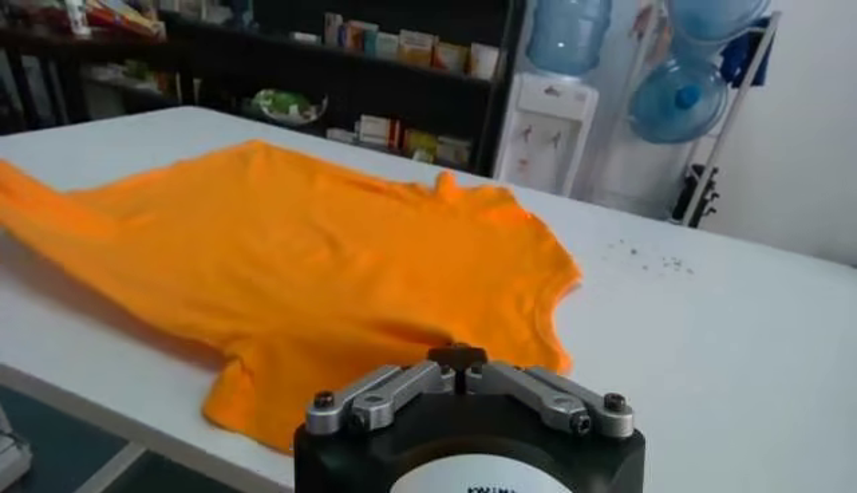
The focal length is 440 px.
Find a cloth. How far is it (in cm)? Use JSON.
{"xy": [295, 253], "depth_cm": 45.5}
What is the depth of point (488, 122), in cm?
171.9
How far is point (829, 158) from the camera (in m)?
1.647
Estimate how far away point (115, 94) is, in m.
2.397
